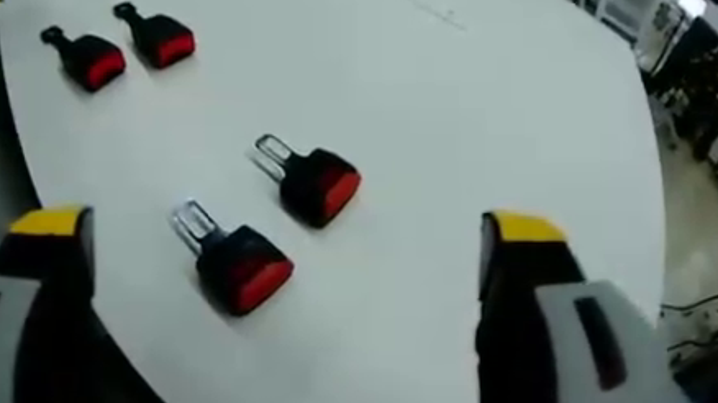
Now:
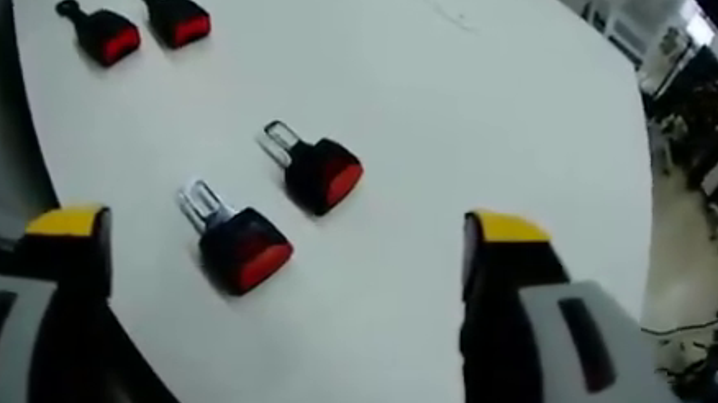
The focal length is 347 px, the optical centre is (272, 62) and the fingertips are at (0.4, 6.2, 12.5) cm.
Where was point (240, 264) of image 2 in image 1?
[239, 285]
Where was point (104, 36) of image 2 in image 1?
[88, 61]
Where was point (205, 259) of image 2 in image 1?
[203, 281]
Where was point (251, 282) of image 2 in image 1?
[252, 302]
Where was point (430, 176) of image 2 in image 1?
[431, 179]
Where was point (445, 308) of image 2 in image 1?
[458, 312]
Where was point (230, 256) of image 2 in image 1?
[228, 276]
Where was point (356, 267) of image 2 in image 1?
[361, 279]
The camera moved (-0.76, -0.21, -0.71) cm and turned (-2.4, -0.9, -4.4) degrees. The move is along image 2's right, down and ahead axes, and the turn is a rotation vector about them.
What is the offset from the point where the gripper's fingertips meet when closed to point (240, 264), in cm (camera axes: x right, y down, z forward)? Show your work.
In image 1: (239, 285)
Lens distortion: too large to triangulate
Depth by eye ≈ 18.5 cm
Right of the camera ≈ -2.0 cm
Down from the camera ≈ 12.3 cm
Offset = (right, down, depth) - fingertips = (-2.0, 12.3, 18.5) - (0.4, 6.2, 12.5) = (-2.4, 6.1, 6.0) cm
Would the fingertips close on that exact spot? no
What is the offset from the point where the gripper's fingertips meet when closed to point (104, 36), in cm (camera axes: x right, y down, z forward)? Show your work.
In image 1: (88, 61)
Lens distortion: too large to triangulate
Depth by eye ≈ 31.5 cm
Right of the camera ≈ -16.7 cm
Down from the camera ≈ -2.6 cm
Offset = (right, down, depth) - fingertips = (-16.7, -2.6, 31.5) - (0.4, 6.2, 12.5) = (-17.1, -8.8, 19.0) cm
Would the fingertips close on that exact spot? no
